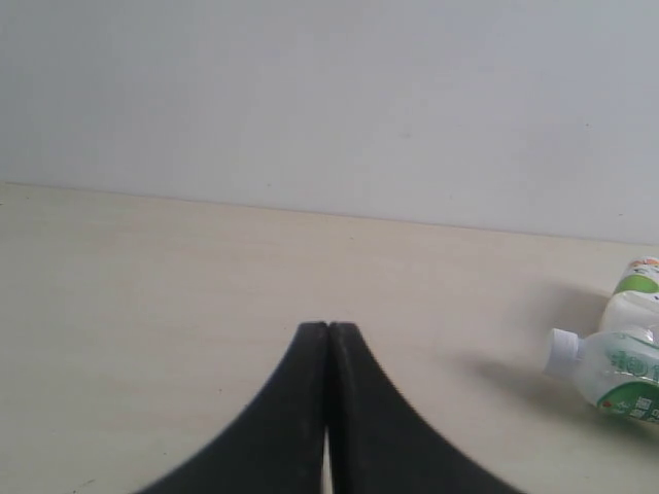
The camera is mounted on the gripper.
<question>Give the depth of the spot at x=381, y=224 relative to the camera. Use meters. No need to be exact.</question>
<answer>The depth is 0.71 m.</answer>
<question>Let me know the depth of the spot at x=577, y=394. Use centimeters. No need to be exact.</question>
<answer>About 43 cm from the camera.</answer>
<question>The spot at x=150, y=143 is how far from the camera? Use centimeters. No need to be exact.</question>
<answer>The camera is 68 cm from the spot at x=150, y=143.</answer>
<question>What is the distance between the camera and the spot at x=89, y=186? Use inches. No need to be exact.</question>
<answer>Somewhere near 28 in.</answer>
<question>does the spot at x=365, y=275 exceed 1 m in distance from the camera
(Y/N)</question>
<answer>N</answer>
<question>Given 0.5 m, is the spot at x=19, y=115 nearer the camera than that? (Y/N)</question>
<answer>N</answer>
